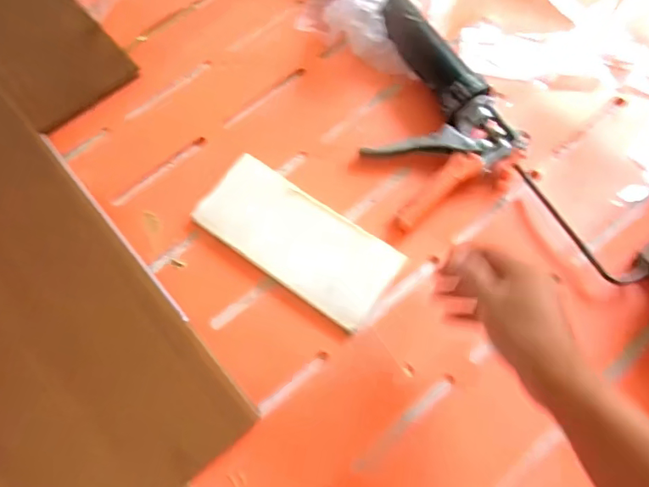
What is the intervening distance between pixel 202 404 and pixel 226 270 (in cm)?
14.5

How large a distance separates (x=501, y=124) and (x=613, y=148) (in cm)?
13.9

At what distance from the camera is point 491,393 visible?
20.40 inches

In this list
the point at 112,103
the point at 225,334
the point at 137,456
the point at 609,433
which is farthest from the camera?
the point at 112,103

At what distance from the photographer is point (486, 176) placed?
595 mm

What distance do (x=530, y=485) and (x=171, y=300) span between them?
15.53 inches

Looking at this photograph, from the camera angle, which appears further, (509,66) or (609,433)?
(509,66)

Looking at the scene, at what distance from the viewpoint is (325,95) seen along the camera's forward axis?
651 mm

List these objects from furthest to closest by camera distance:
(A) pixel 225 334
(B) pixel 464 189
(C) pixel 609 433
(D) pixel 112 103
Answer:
(D) pixel 112 103, (B) pixel 464 189, (A) pixel 225 334, (C) pixel 609 433

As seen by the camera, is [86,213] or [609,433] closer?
[609,433]

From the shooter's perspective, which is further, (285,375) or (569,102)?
(569,102)

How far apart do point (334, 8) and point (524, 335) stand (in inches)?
18.27

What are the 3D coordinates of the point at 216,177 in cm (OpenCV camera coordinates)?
(-12.9, -7.9, 61.5)

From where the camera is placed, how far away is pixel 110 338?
0.529 meters

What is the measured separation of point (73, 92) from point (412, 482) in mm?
599

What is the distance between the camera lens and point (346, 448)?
1.668ft

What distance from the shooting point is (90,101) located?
25.65 inches

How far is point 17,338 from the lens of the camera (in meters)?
0.527

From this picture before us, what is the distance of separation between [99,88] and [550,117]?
0.565 m

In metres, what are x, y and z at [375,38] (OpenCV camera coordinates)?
(0.062, -0.253, 0.647)

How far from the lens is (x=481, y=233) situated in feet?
1.932

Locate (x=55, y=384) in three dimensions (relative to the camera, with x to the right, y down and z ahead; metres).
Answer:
(-0.271, 0.142, 0.511)

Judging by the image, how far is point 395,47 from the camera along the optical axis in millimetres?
641
